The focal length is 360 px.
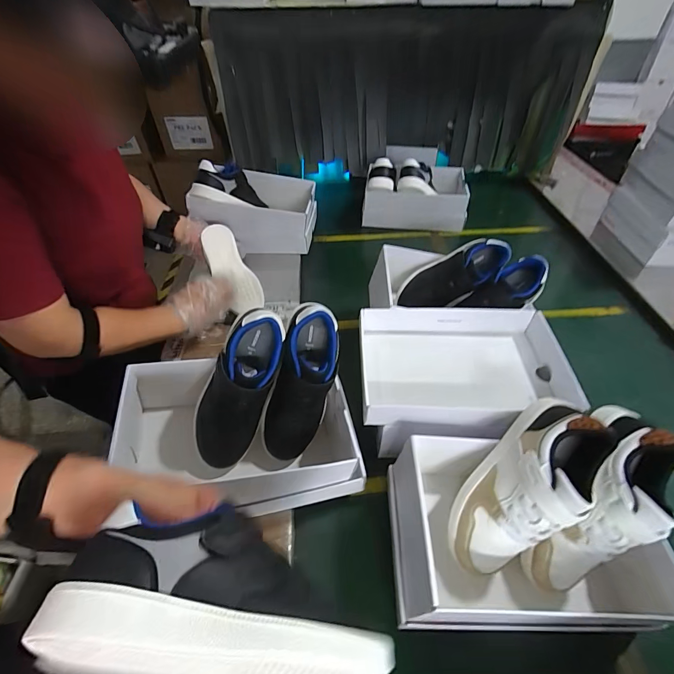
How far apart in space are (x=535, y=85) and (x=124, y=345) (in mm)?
1348

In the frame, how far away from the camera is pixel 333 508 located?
56.0 cm

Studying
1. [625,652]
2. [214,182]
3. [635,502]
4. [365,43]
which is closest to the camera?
[635,502]

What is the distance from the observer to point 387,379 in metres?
0.576

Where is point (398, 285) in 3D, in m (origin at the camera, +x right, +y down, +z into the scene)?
(0.133, -0.113, 0.793)

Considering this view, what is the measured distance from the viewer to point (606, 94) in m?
1.928

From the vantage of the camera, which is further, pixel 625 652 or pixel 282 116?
pixel 282 116

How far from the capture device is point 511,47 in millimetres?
1025

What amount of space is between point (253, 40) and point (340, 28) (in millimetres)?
241

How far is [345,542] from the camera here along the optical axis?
52.8 centimetres

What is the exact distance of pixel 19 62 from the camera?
0.415 meters

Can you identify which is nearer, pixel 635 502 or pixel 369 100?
pixel 635 502

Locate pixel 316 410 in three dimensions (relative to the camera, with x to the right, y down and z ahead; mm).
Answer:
(-27, 99, 486)

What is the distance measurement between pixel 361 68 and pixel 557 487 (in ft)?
3.784

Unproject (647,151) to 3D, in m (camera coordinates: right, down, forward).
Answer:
(0.803, -0.479, 0.940)

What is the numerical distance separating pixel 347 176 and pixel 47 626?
4.305ft

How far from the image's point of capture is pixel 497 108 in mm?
1160

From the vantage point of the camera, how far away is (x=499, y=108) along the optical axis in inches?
45.60

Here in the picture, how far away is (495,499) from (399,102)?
1163 mm

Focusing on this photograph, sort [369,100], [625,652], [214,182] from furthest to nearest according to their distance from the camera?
[369,100], [214,182], [625,652]

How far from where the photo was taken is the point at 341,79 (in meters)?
1.059

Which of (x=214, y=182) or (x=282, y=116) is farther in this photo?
(x=282, y=116)

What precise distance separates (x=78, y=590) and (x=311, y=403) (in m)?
0.305
